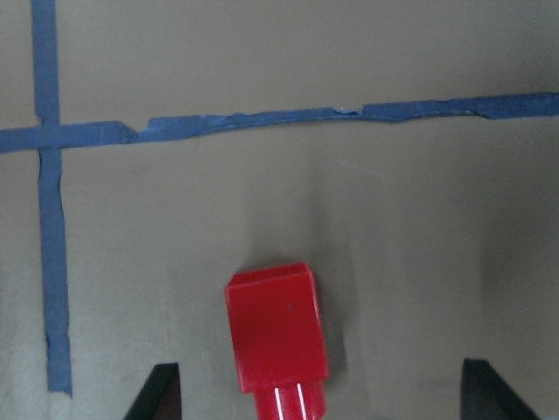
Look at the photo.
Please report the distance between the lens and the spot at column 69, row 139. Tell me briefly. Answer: It's roughly 194 millimetres from the lens.
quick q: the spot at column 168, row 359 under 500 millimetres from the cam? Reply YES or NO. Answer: YES
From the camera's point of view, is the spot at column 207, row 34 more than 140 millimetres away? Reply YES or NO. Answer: YES
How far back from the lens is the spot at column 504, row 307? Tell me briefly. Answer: 192 millimetres, roughly.
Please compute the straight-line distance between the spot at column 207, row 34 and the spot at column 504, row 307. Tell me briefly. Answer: About 170 millimetres.
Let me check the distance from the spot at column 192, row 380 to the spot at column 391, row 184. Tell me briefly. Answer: roughly 116 millimetres
